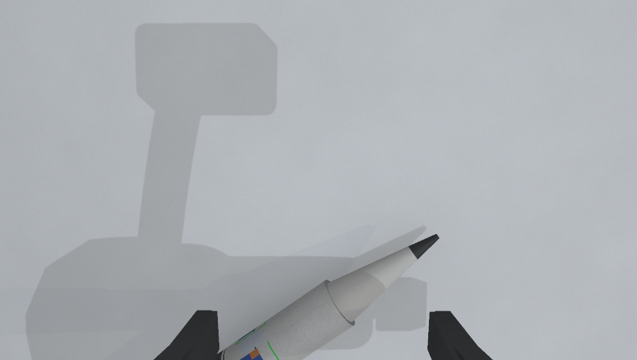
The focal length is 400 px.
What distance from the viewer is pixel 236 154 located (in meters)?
0.143

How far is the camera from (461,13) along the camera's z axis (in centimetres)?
13.5

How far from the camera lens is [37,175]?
145 mm

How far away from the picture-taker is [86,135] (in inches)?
5.62

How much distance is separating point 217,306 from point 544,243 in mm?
124

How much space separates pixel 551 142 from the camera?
0.465 feet

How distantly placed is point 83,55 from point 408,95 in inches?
4.45

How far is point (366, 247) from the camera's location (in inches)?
5.84

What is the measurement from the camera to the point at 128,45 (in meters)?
0.138

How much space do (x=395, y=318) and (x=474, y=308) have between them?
0.030m

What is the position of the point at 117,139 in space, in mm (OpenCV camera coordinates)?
(-72, -15, 143)

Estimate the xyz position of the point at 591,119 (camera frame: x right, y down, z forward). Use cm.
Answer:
(9.5, -2.1, 14.0)

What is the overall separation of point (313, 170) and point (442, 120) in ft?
0.159

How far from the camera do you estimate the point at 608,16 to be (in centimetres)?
13.5
